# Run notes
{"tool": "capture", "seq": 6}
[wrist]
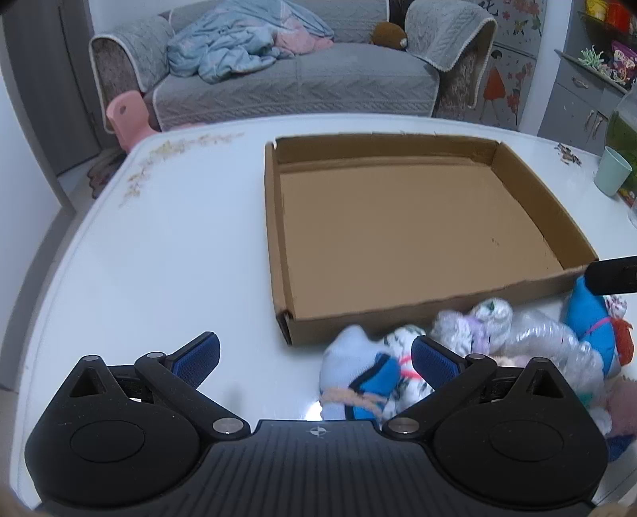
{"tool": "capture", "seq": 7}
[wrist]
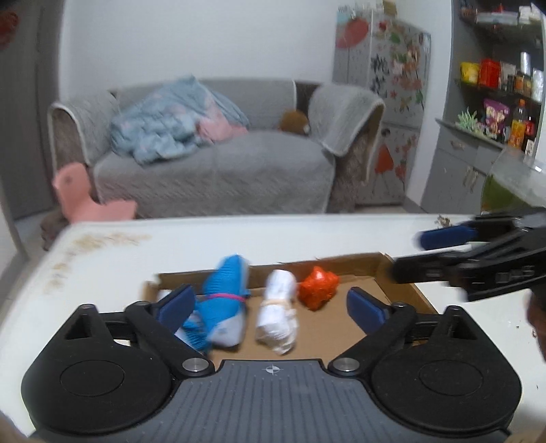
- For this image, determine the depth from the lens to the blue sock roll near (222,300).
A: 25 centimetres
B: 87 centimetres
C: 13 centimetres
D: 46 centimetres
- A
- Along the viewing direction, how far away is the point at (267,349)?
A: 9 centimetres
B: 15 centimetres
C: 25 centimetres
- C
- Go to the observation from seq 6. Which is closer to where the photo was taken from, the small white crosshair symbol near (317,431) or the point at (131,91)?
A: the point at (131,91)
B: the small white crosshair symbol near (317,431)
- B
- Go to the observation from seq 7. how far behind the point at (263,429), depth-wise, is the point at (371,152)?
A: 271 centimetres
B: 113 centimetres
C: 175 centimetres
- B
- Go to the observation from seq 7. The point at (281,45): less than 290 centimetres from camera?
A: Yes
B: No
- A
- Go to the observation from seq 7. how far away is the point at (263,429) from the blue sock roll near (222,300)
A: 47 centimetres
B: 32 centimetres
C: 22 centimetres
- C
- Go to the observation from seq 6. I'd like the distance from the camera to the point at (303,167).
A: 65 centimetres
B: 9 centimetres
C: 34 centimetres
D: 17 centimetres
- C
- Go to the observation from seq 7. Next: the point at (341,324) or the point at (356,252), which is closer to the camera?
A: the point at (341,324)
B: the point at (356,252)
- A
